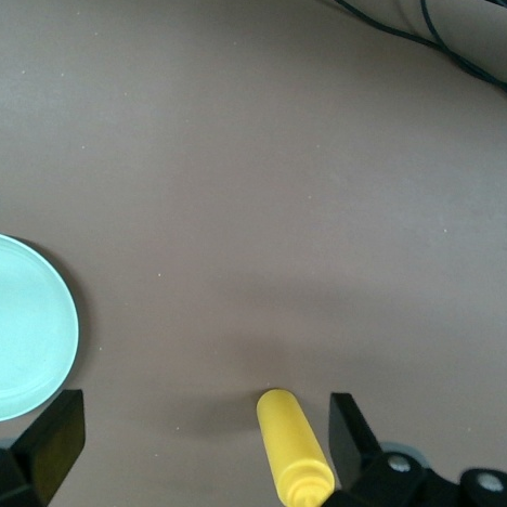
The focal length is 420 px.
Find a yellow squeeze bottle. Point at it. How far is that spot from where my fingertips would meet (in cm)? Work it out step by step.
Where the fingertips would meet: pixel (210, 401), depth ≈ 16.4 cm
Yellow squeeze bottle: pixel (303, 477), depth ≈ 33.2 cm
Forward = object depth - fingertip depth = 33.2 - 16.4 = 16.8 cm
Right of the fingertips ≈ 6.4 cm
Down from the fingertips ≈ 12.2 cm
Total distance = sqrt(forward^2 + right^2 + down^2) = sqrt(16.8^2 + 6.4^2 + 12.2^2) = 21.7 cm
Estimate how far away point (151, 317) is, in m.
0.451
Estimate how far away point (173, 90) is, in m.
0.421
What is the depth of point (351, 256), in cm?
45.9
